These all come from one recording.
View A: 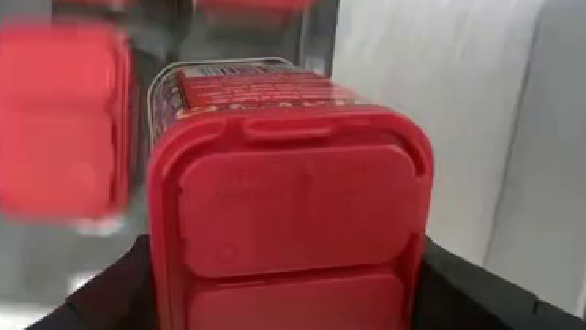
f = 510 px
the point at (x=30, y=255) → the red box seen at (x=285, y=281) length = 4.6 inches
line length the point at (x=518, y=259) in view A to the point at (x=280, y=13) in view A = 6.2 inches
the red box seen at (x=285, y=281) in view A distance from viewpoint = 3.5 inches
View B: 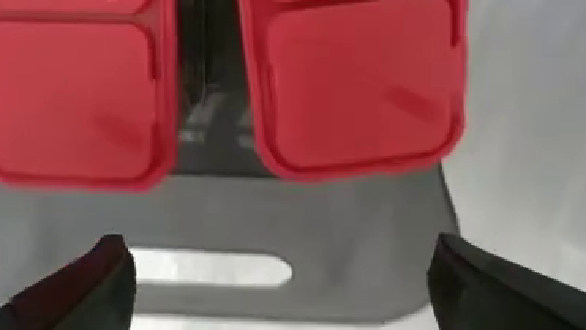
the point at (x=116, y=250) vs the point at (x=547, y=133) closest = the point at (x=116, y=250)
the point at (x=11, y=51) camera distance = 3.7 inches
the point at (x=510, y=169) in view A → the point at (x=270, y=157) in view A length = 8.2 inches
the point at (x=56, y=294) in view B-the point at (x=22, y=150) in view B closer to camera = the point at (x=56, y=294) in view B
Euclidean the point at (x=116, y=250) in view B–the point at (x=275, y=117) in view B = 1.7 inches
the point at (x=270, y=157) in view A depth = 3.3 inches
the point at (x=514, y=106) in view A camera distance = 10.4 inches
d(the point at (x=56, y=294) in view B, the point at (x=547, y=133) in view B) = 7.8 inches
